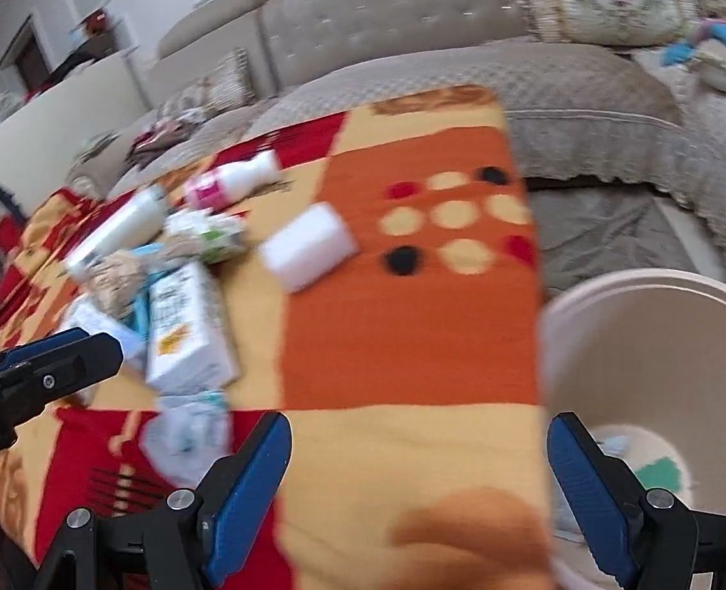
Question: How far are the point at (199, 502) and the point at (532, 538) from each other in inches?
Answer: The distance is about 4.9 in.

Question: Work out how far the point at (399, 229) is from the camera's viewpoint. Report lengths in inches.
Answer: Roughly 11.3 in from the viewpoint.

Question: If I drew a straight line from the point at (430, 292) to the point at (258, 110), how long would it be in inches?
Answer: 63.3 in or so.

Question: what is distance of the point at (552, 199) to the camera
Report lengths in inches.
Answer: Depth: 40.3 in.

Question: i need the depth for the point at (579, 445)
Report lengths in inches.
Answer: I'd say 3.3 in.

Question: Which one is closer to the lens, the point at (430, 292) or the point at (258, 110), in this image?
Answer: I'd say the point at (430, 292).

